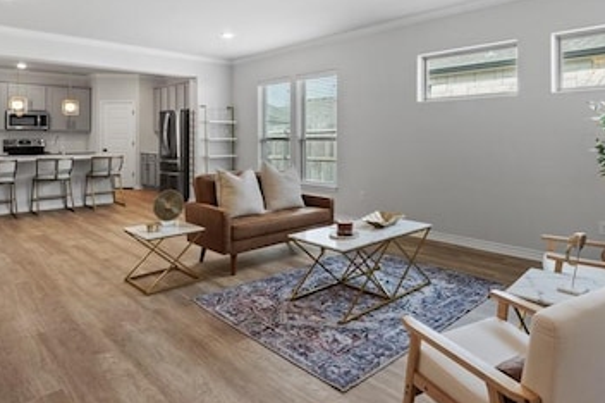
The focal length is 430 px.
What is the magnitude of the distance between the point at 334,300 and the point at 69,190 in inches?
236

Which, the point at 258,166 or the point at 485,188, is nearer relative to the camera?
the point at 485,188

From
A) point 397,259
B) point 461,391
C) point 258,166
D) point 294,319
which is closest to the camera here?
point 461,391

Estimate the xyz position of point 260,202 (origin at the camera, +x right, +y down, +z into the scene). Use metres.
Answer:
(-0.42, -0.03, 4.50)

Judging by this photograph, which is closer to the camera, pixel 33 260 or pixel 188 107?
pixel 33 260

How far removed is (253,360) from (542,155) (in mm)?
3349

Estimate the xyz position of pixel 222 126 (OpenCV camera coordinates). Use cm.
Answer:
(-148, -145, 800)

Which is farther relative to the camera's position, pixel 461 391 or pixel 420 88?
pixel 420 88

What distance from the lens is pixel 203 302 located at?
11.3ft

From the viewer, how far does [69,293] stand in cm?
367

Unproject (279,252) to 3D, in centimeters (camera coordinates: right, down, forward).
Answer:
(-24, 51, 480)

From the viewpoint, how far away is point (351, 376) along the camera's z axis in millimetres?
2448

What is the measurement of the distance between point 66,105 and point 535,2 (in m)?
8.26

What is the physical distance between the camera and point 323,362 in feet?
8.48

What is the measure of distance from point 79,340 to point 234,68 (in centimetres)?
602

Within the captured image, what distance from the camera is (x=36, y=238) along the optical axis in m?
5.53

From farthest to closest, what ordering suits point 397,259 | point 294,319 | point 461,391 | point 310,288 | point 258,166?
point 258,166, point 397,259, point 310,288, point 294,319, point 461,391

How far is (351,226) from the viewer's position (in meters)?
3.52

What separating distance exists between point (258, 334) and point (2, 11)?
4714 millimetres

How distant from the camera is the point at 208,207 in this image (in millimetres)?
4207

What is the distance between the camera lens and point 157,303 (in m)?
3.46

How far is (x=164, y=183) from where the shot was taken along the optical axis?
30.0 feet

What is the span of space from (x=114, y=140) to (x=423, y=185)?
7.56 metres
